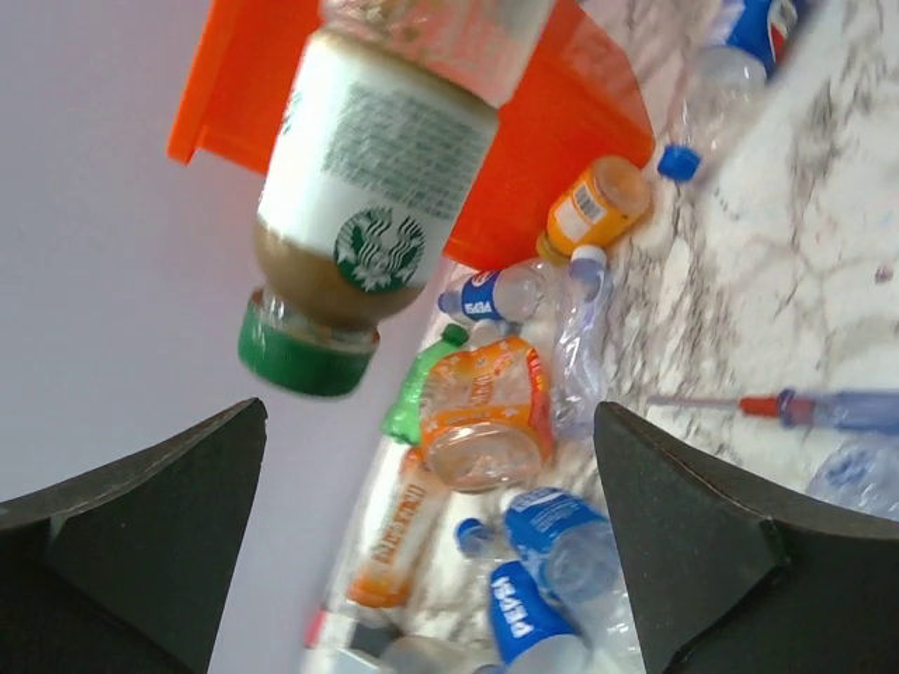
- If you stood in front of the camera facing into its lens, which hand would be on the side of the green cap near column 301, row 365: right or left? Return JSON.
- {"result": "right"}
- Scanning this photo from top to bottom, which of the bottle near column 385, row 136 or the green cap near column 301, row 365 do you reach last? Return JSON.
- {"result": "the green cap"}
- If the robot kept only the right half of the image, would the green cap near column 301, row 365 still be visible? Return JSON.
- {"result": "no"}
